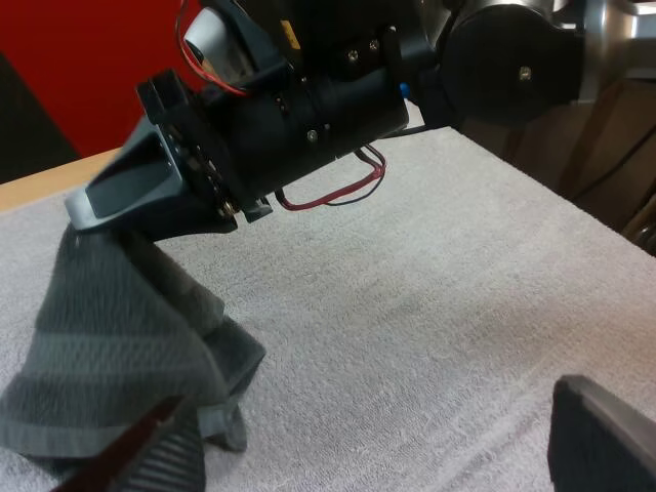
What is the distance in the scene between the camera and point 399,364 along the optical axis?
1.650 ft

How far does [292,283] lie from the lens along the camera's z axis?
547mm

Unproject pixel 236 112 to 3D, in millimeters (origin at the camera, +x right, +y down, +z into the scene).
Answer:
(-49, -68, 294)

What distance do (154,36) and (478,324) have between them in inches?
23.61

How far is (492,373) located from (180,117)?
0.35 metres

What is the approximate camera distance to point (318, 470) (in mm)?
426

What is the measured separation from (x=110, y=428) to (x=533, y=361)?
13.41 inches

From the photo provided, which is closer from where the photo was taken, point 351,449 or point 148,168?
point 148,168

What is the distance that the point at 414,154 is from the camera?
723mm

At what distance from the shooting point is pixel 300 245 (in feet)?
1.91

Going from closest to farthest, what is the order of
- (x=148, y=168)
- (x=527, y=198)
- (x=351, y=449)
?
(x=148, y=168), (x=351, y=449), (x=527, y=198)

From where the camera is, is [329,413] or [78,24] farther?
[78,24]

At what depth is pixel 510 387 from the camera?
505 mm

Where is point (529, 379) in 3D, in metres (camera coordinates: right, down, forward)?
(0.154, 0.100, 0.514)

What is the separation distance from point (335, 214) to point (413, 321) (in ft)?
0.48

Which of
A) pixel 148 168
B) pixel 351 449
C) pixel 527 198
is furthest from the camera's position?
pixel 527 198

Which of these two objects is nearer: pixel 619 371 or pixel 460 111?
pixel 460 111

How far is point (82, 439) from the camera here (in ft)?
1.17

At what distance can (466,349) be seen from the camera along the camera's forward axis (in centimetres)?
52.6

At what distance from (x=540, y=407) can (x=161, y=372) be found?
0.30 m

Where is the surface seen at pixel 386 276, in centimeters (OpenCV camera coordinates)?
(4.2, 1.8, 57.3)

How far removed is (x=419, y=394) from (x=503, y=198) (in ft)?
0.96

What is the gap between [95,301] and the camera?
13.31 inches
